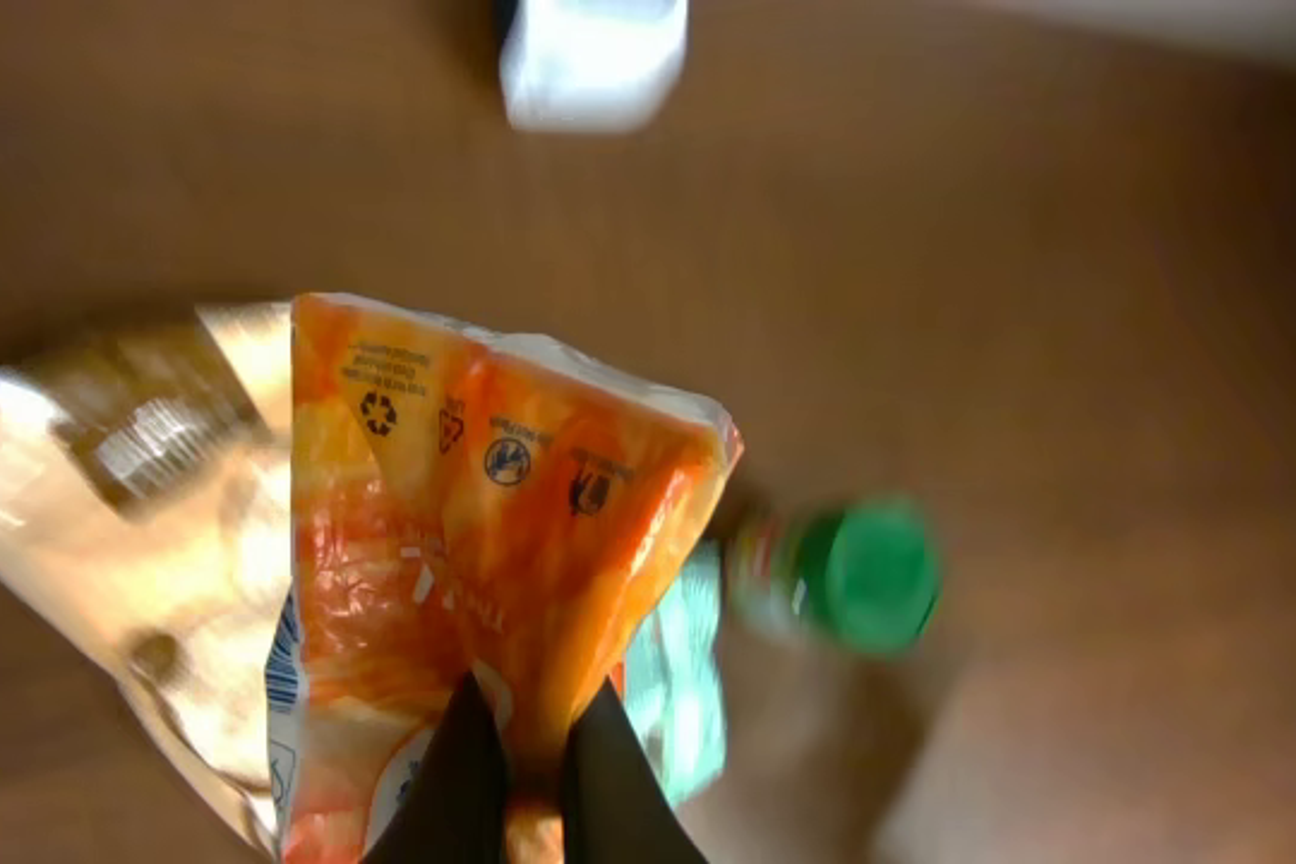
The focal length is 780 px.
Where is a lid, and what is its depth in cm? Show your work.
Location: (867, 555)
Endpoints: (867, 502), (867, 651)
Size in pixels = 651 − 502 = 149 px
Real size ≈ 6.6 cm
Depth = focal length × real size / size in pixels = 780 × 6.6 / 149 = 34.6 cm
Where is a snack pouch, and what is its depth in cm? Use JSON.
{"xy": [505, 488], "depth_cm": 9.0}
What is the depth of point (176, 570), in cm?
31.0
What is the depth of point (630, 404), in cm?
8.6
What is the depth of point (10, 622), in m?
0.301
